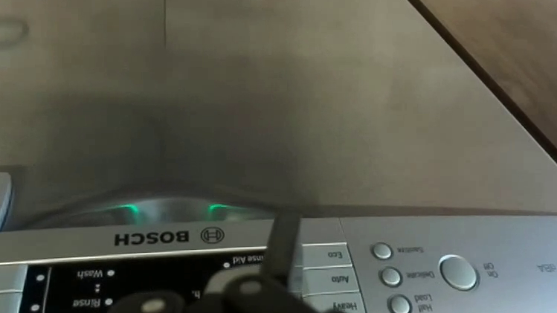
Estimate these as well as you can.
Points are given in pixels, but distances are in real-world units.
From the spot at pixel <530, 105>, how far is the spot at pixel <379, 166>? 0.206 metres
depth from camera for the spot at pixel <470, 92> 0.476 metres
Give me the direct distance from the spot at pixel <89, 51> to the spot at pixel <470, 92>. 0.320 metres
Let me check the distance from the spot at pixel <104, 236> to the spot at pixel <130, 118>. 0.122 metres
